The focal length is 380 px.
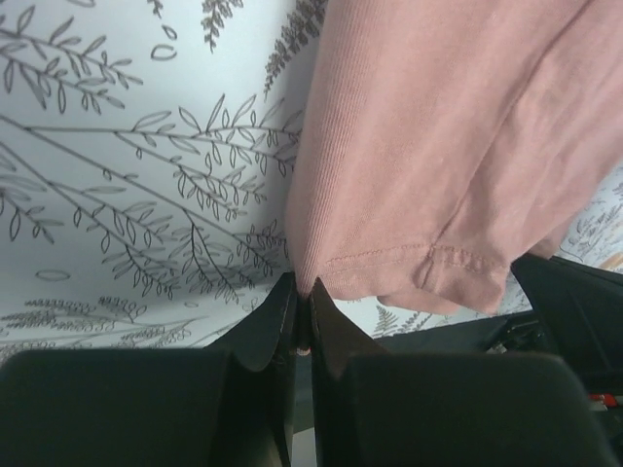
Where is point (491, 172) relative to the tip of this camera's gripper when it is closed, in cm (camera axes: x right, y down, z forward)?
(8.1, -4.5, 1.2)

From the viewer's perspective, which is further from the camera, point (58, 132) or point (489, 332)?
point (489, 332)

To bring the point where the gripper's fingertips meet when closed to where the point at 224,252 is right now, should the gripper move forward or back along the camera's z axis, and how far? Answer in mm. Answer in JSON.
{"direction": "back", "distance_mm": 20}

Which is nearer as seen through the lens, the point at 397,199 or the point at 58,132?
the point at 58,132

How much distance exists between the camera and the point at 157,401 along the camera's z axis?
0.031 meters

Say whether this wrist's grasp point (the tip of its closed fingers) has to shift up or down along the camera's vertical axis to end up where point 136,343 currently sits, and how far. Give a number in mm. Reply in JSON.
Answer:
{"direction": "down", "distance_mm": 22}

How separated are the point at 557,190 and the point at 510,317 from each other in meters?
0.207

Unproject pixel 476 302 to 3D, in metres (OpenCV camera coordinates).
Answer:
(0.084, 0.032, 0.185)

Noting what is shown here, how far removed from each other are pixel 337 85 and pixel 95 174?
0.063 m

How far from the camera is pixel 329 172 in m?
0.111

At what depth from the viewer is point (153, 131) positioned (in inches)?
3.54

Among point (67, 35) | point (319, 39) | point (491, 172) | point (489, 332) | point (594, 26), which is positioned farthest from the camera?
point (489, 332)

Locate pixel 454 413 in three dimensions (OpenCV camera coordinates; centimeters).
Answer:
(1.2, 1.4, 3.0)

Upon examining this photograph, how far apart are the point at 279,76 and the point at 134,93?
0.113 feet

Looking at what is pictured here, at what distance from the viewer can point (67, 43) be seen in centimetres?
7.1

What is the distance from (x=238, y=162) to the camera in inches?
4.20

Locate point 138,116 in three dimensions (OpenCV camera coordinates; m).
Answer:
(-0.037, -0.027, 0.086)

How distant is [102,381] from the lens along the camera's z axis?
0.105 feet

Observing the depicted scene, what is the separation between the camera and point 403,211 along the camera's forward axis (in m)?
0.154

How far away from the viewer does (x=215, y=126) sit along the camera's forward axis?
96 millimetres

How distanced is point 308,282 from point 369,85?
0.211ft

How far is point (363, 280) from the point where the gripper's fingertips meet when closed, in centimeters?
3.4

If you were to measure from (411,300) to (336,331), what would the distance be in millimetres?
121

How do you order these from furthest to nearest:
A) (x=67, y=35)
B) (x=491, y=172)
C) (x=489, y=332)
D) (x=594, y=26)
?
(x=489, y=332) > (x=491, y=172) > (x=594, y=26) > (x=67, y=35)

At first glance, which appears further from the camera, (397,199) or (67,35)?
(397,199)

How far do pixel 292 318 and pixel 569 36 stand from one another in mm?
133

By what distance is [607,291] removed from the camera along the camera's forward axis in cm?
21.2
